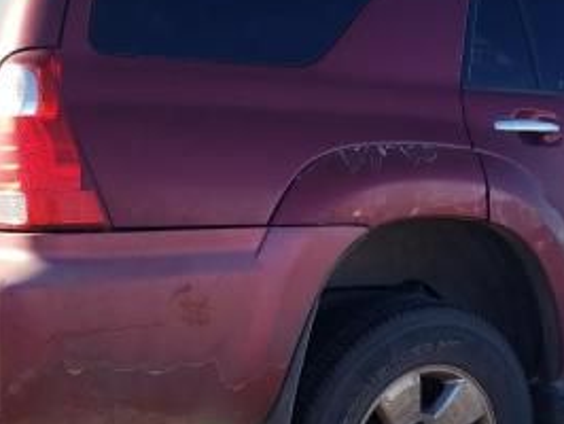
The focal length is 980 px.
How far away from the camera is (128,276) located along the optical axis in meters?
2.35

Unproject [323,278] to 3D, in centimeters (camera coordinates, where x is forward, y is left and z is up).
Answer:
(257, -11, -17)

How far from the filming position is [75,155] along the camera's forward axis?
2.35 metres

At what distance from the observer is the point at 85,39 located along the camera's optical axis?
2.44 m

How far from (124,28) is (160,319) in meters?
0.71

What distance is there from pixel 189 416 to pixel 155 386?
13 centimetres

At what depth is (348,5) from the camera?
281 centimetres

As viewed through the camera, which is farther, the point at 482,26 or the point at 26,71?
the point at 482,26

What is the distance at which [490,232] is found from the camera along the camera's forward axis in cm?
297

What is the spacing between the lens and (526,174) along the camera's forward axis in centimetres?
294

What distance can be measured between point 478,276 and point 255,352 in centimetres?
102

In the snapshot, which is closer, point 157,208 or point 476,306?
point 157,208

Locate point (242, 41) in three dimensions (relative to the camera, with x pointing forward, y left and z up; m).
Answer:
(2.61, 0.10, 0.45)

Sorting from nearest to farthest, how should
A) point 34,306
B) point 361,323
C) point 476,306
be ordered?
point 34,306, point 361,323, point 476,306

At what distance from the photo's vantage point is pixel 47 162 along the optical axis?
2.34 meters

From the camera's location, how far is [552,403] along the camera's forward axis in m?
3.09

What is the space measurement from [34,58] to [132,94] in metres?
0.23

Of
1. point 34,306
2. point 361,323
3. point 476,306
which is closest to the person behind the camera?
point 34,306

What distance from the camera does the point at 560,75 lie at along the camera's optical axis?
3200 mm

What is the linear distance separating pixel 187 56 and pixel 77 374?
2.67 feet

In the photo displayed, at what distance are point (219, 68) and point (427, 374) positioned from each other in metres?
1.03

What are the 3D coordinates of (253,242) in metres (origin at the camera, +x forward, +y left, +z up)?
(2.48, 0.07, -0.08)

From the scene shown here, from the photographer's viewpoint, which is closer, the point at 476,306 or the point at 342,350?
the point at 342,350
